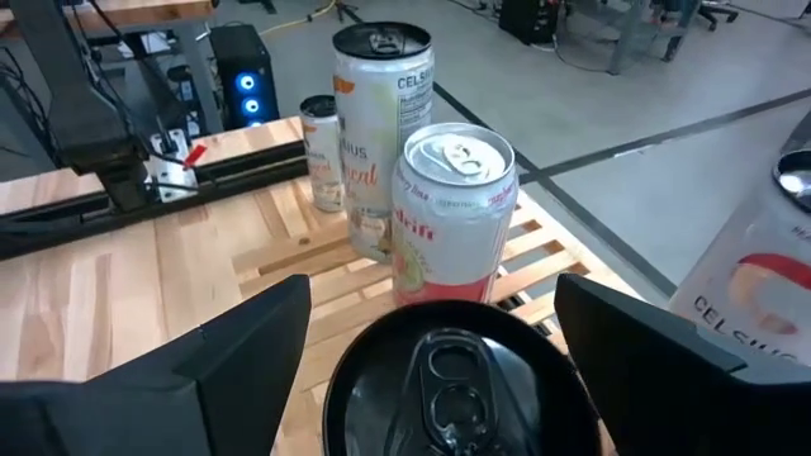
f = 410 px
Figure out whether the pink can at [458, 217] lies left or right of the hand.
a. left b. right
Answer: b. right
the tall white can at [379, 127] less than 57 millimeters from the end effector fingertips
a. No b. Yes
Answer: a. No
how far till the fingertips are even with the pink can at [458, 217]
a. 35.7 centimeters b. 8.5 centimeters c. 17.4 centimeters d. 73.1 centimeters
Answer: b. 8.5 centimeters
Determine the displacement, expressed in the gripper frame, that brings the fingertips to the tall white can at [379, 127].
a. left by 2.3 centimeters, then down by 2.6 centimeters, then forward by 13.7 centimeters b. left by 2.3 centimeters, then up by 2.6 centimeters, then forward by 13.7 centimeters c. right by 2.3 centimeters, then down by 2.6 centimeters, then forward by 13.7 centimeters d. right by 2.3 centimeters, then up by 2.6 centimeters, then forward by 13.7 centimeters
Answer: b. left by 2.3 centimeters, then up by 2.6 centimeters, then forward by 13.7 centimeters
